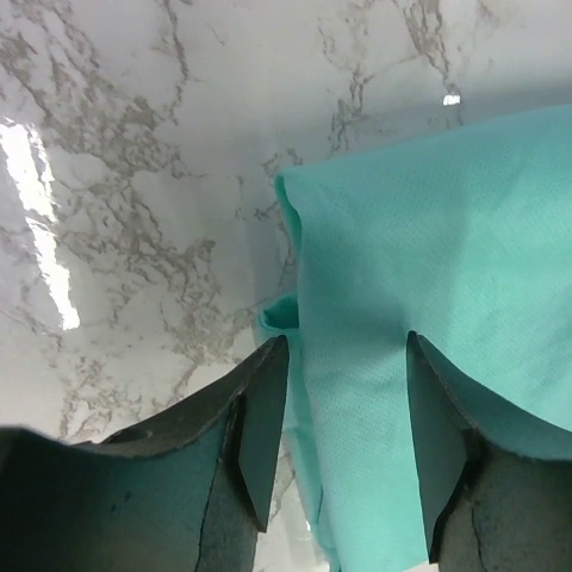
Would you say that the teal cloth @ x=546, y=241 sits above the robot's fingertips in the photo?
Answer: Yes.
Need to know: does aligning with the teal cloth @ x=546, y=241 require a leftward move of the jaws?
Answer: No.
